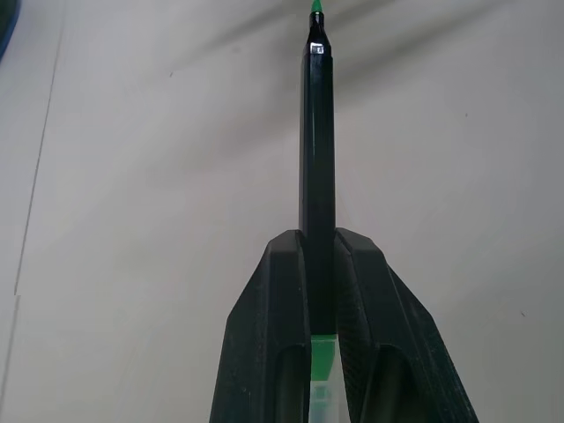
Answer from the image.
In this image, pixel (3, 330) is behind the marker at (316, 168) by roughly 11cm.
Between pixel (352, 284) and pixel (243, 189), the lens is nearest to pixel (352, 284).
The camera sees pixel (230, 179) at a depth of 18cm.
When pixel (247, 322) and pixel (468, 38) are compared by distance to the camera, the closer is pixel (247, 322).
